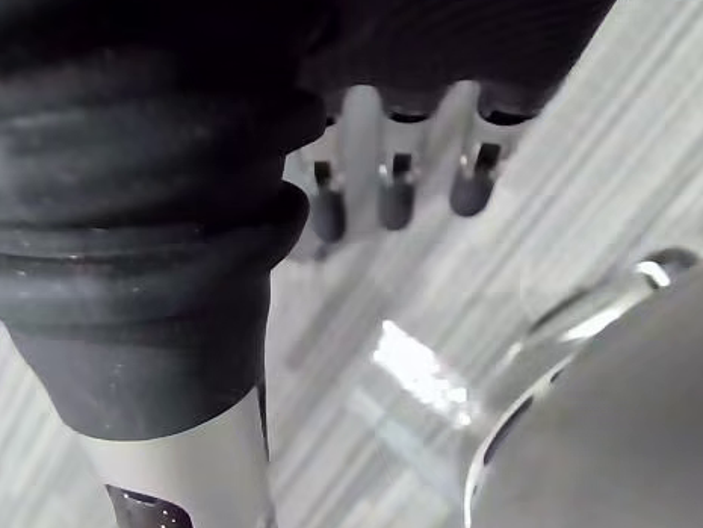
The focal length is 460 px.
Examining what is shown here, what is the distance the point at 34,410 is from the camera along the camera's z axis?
83.1 cm

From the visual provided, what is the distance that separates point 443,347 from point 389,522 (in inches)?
9.37

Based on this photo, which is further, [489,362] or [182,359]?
[489,362]

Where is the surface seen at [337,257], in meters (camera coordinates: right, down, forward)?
(-0.016, -0.007, 0.625)

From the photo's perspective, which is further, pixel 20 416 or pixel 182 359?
pixel 20 416

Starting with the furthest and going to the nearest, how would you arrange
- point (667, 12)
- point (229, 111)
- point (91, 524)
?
point (91, 524)
point (667, 12)
point (229, 111)

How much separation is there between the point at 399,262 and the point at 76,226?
1.801 feet

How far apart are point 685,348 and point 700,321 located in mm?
11

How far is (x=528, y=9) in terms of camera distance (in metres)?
0.064

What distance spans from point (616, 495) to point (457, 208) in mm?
118

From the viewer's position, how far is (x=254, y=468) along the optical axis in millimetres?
71

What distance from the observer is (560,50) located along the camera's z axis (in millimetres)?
71

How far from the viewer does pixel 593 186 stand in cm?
48.7

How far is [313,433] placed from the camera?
2.032 ft

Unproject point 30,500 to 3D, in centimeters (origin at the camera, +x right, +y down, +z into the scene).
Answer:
(-58.2, 43.0, 82.4)

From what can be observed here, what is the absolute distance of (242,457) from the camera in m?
0.068

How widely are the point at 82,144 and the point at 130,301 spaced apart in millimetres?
18

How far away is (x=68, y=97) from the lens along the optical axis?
0.045 m

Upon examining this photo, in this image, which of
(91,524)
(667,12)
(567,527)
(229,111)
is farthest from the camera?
(91,524)

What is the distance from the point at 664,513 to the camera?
0.457 feet

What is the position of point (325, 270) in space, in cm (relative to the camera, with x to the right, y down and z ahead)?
(-3.3, 1.0, 63.0)

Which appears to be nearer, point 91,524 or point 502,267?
point 502,267

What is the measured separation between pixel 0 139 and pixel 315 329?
1.945 ft
